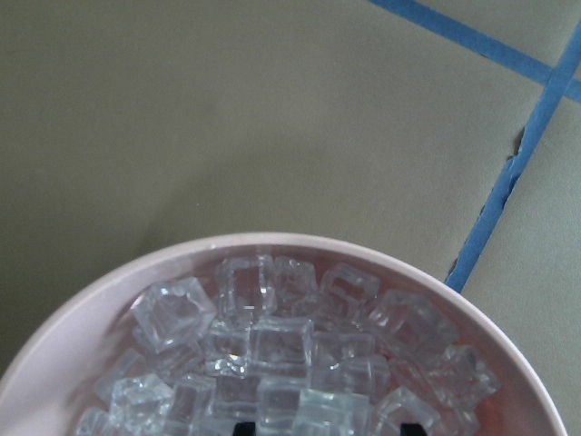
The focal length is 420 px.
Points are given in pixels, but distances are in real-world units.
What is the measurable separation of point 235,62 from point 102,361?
16.2 centimetres

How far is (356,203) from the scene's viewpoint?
0.23 meters

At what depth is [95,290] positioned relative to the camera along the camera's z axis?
13.1 centimetres

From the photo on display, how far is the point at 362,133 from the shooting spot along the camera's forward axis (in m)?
0.23

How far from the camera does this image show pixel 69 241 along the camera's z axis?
23.3 centimetres

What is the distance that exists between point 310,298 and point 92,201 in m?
0.14

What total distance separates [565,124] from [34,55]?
0.944 ft

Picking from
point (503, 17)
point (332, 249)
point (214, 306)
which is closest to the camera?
point (332, 249)

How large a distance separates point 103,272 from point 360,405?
0.15 metres

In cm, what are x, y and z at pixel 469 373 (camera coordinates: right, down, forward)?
(6.7, 5.9, 15.8)

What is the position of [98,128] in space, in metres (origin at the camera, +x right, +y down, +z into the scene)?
(-0.105, -0.048, 0.229)

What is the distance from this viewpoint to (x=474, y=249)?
8.93 inches

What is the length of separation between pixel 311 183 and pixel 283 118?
3.8 cm

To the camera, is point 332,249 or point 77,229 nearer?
point 332,249

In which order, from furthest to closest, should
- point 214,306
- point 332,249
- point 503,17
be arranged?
point 503,17, point 214,306, point 332,249

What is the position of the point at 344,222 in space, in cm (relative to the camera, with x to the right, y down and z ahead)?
(2.9, 0.4, 22.8)

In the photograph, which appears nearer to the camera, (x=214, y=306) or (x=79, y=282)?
(x=214, y=306)

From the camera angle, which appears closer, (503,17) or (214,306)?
(214,306)

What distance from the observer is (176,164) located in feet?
0.75

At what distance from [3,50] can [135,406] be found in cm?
20.1

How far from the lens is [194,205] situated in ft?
0.76

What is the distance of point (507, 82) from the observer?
0.726 feet

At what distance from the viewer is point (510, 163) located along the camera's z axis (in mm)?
224
